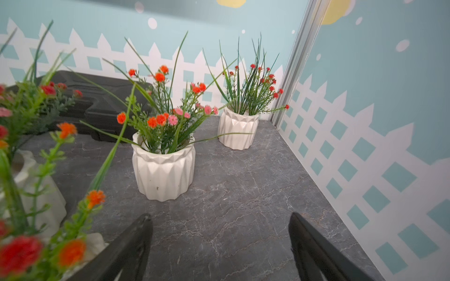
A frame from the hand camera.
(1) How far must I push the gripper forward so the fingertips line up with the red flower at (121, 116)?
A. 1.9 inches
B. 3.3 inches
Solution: B
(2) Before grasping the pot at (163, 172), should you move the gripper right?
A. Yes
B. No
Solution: B
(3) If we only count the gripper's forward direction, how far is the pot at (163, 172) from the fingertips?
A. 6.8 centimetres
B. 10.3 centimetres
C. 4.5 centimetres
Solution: B
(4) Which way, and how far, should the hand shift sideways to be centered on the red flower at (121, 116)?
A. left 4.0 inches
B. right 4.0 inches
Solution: A
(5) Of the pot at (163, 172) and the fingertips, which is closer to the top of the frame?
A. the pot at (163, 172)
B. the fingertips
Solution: A
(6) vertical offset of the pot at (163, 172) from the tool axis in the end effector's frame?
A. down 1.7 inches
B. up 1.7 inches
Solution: A
